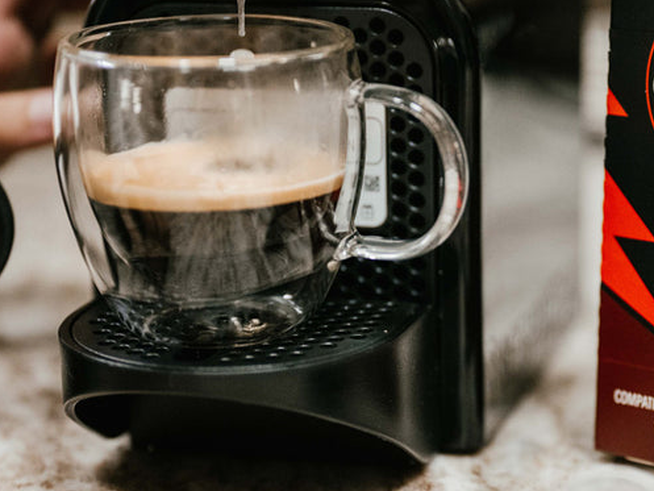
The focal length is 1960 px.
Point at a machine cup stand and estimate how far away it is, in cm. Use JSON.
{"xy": [262, 386], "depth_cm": 50.4}
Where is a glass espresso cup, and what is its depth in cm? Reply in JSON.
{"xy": [225, 170], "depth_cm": 49.7}
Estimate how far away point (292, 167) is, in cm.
50.6
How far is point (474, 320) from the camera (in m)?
0.553
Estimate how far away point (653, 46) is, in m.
0.523
